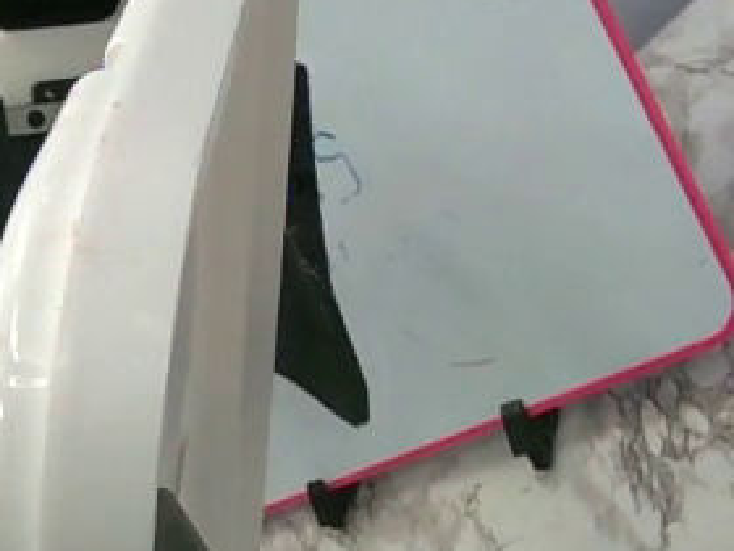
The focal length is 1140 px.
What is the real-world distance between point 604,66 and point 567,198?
69 millimetres

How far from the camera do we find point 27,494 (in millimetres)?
88

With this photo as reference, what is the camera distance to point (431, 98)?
0.684 m

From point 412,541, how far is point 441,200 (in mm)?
208

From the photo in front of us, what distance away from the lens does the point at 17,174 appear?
1.084 feet

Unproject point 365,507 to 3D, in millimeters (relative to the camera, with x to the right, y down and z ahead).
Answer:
(-2, 154, 763)

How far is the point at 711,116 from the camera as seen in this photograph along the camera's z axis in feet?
2.596

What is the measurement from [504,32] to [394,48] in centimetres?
6.8

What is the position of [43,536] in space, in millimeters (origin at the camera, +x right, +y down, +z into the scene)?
(-26, 21, 88)

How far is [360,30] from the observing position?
2.307 feet

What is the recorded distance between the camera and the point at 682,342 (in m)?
0.625

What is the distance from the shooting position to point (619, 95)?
0.627 meters

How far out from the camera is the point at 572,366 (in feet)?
2.164

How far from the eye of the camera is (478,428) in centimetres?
69.7

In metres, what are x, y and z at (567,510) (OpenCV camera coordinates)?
(0.106, 0.129, 0.651)

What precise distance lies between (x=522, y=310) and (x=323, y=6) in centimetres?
21.9

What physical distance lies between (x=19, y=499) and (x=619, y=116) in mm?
569
